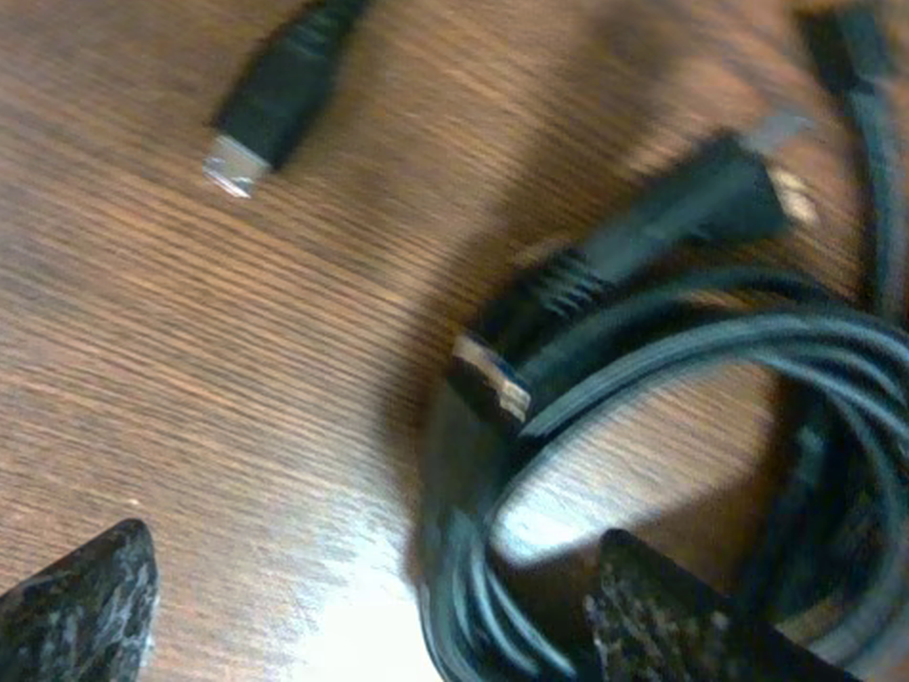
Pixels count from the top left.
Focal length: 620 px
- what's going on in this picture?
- a blurry close-up shows black cables and connectors, some of them coiled up, lying on a brown wood-grain surface with two dark speckled gripper tips at the bottom.
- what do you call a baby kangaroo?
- a joey
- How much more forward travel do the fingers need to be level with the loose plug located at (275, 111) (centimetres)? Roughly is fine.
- 5 cm
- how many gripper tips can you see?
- there are two gripper tips in view.
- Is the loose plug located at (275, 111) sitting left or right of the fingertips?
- left
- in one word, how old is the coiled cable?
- unknown
